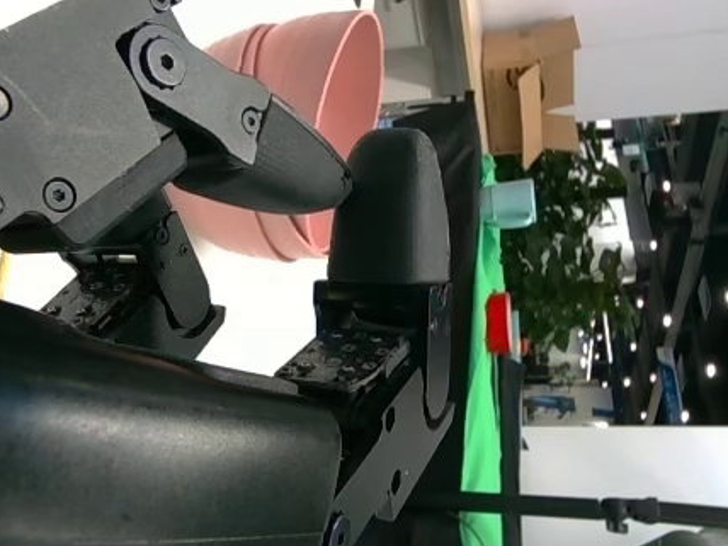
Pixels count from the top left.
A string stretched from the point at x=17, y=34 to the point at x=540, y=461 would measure 213.3 centimetres.
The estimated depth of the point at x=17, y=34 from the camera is 7.4 centimetres.
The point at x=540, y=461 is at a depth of 204.0 centimetres.
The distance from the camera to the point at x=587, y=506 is 82.9 centimetres.
